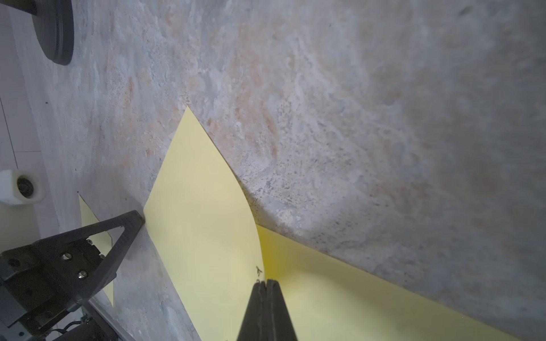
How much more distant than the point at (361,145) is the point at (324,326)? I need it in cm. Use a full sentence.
The camera's distance to the point at (324,326) is greater than its distance to the point at (361,145) by 2.2 centimeters.
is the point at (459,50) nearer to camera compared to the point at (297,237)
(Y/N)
Y.
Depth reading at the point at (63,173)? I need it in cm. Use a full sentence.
The point at (63,173) has a depth from the camera of 40.6 centimeters.
